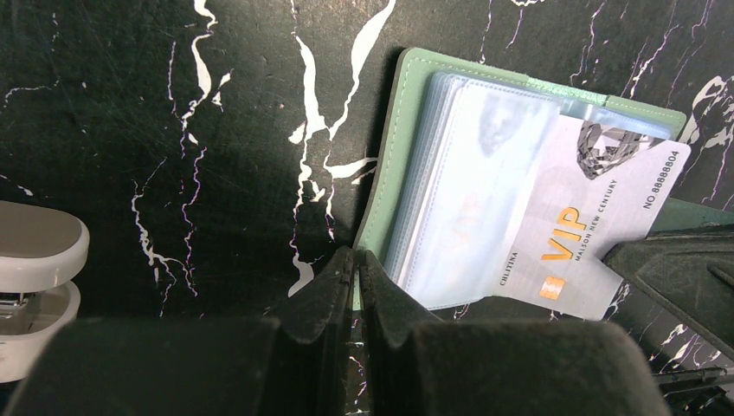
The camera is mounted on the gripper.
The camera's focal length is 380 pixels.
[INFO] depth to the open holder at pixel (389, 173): 13.7 centimetres.
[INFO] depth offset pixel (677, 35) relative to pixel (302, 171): 3.8 centimetres.
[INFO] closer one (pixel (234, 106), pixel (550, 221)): Pixel (234, 106).
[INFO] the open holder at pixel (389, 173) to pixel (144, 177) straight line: 8.0 centimetres.
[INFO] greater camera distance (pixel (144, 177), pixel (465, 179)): Pixel (465, 179).
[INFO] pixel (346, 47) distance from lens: 11.7 centimetres.
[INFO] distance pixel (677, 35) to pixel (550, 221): 10.4 centimetres.
